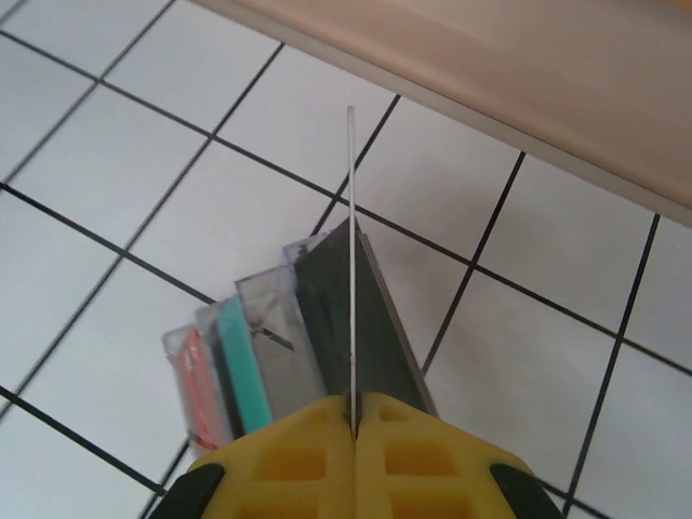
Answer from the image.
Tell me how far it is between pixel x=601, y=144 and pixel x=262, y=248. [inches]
9.6 inches
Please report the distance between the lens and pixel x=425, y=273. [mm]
272 millimetres
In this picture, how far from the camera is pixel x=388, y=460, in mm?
68 millimetres
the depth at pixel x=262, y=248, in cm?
27.4 centimetres
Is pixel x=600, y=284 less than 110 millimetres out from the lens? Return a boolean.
False
